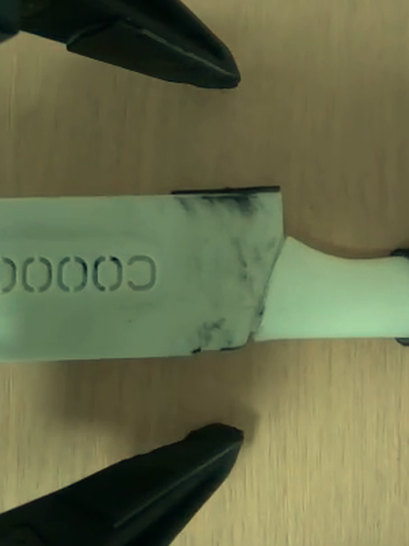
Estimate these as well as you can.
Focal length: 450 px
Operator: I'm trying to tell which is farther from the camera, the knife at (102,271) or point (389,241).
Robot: Point (389,241).
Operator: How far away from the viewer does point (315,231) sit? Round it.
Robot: 0.14 m.
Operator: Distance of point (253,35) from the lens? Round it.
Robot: 0.14 m.
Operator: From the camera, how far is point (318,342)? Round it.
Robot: 0.15 m.
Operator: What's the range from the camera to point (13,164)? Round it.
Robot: 0.13 m.
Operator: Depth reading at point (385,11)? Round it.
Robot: 0.14 m.
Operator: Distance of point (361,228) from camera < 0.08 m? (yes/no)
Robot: No.
